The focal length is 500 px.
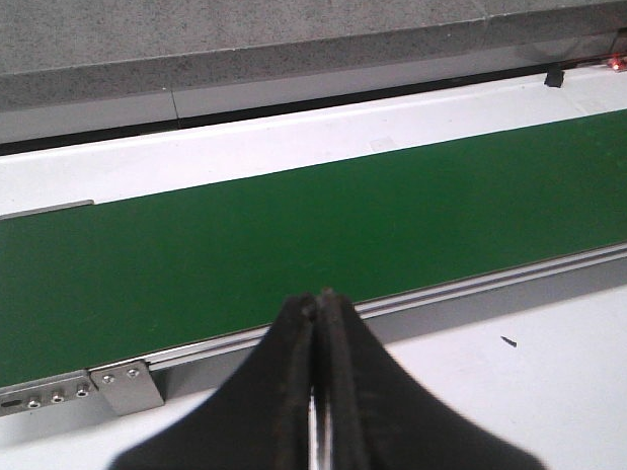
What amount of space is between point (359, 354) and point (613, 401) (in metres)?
0.39

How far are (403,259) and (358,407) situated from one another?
12.57 inches

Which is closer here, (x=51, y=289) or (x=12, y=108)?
(x=51, y=289)

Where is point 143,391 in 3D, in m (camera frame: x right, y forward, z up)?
(-0.118, 0.354, -0.109)

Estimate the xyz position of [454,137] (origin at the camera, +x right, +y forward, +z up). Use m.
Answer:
(0.165, 0.582, 0.115)

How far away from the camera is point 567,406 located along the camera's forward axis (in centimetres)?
38.3

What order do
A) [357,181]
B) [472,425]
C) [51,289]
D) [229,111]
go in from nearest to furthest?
[472,425] < [51,289] < [357,181] < [229,111]

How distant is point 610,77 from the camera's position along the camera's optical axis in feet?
2.17

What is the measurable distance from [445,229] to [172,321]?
0.717ft

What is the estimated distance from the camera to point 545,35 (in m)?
0.61

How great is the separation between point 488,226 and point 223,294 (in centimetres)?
21.6

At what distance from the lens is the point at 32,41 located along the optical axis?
528 millimetres

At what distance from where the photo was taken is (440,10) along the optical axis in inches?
22.82

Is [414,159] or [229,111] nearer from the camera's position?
[414,159]

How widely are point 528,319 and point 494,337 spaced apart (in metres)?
0.04

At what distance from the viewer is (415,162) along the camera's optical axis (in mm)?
451

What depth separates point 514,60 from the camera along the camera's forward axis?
25.42 inches

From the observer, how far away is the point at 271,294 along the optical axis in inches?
14.17

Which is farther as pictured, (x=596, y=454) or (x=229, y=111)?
(x=229, y=111)

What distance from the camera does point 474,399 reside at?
387 millimetres

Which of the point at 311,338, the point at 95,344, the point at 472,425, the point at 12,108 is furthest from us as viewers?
the point at 12,108

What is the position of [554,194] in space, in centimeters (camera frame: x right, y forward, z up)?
(20.5, 42.6, 3.4)

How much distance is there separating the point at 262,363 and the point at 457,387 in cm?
34.7
